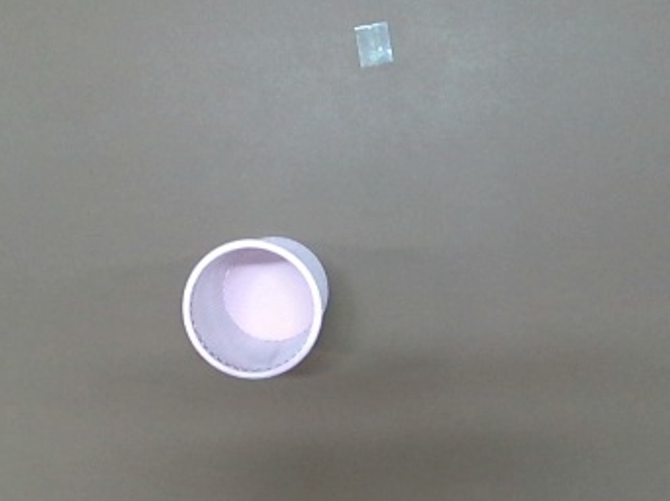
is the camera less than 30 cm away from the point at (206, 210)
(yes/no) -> No
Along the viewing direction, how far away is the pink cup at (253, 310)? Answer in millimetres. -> 573 mm, roughly.
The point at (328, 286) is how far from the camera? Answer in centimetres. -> Somewhere near 57.1 cm.
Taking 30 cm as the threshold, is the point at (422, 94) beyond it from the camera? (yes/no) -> Yes
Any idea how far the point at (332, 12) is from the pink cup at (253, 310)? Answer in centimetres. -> It's about 22.7 cm.
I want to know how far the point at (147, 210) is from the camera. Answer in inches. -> 22.6 in.
